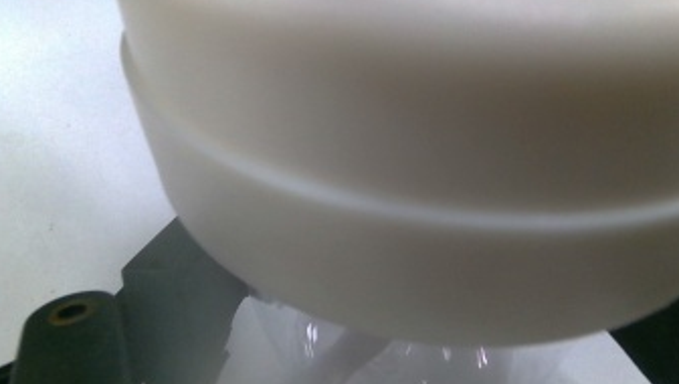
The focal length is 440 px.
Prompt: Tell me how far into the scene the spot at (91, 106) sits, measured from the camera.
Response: I'd say 22.7 cm.

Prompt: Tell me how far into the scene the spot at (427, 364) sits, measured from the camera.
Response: I'd say 12.8 cm.

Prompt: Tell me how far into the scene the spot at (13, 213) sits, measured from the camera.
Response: I'd say 17.7 cm.

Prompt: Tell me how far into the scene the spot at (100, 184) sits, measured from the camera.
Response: I'd say 18.7 cm.

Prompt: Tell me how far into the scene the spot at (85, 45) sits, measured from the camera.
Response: I'd say 27.4 cm.

